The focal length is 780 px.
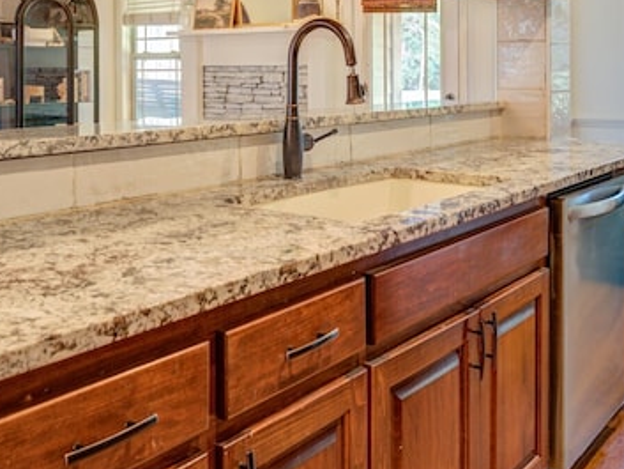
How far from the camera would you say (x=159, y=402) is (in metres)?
1.00

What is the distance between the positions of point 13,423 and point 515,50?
108 inches

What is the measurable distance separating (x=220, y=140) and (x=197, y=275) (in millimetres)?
855

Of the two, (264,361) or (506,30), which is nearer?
(264,361)

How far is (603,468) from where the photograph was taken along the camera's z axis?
242 cm

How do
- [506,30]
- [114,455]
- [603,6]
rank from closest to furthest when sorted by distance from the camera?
[114,455] < [506,30] < [603,6]

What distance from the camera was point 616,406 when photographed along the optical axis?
2548mm

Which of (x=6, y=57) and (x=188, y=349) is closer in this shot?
(x=188, y=349)

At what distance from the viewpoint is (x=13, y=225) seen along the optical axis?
1448 millimetres

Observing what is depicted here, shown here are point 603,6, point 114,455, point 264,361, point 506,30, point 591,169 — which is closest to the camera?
point 114,455

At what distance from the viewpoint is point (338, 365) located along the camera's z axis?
1341 mm

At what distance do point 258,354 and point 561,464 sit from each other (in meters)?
1.35

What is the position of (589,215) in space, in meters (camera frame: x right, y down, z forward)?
(0.77, -0.05, 2.16)

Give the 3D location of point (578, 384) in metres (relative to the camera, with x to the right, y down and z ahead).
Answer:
(0.75, 0.42, 2.22)

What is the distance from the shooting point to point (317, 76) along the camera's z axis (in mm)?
4354

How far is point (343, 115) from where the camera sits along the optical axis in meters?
2.35

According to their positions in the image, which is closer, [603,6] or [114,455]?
[114,455]

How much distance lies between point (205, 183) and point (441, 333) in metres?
0.67

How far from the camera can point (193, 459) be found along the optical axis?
107 cm

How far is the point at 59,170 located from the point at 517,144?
1.89m

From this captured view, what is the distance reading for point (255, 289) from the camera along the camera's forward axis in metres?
1.12

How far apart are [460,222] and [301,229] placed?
378mm

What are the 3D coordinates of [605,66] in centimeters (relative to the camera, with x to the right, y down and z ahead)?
(203, -116, 535)
